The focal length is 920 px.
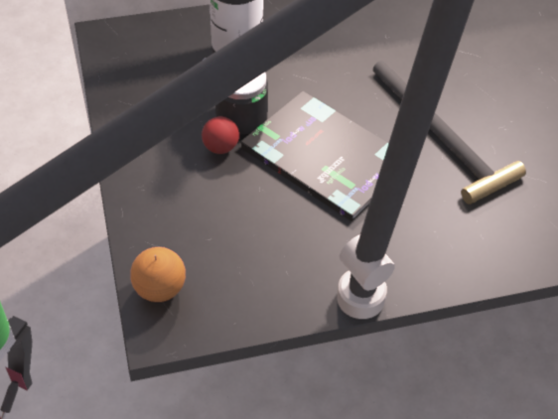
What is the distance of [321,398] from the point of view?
1.95 meters

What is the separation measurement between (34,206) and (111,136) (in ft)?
0.29

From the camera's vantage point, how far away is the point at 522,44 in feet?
5.48

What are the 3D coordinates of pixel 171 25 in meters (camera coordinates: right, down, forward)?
(-0.196, -0.335, 1.682)

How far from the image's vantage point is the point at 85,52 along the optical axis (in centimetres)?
163.2

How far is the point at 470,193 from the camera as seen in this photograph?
1.41 m

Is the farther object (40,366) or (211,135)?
(40,366)

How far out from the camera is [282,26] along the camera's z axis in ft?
2.67

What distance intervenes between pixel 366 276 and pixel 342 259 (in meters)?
0.05

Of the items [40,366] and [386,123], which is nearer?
[386,123]

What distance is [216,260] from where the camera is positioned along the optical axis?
135.6cm

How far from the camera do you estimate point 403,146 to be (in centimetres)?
106.7

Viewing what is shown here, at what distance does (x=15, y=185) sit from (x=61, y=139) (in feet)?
5.43

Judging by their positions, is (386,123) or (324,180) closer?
(324,180)

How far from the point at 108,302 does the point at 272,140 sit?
778 mm

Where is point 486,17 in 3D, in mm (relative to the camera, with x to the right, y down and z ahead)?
(385, -357, 1716)

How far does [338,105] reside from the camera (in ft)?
5.13

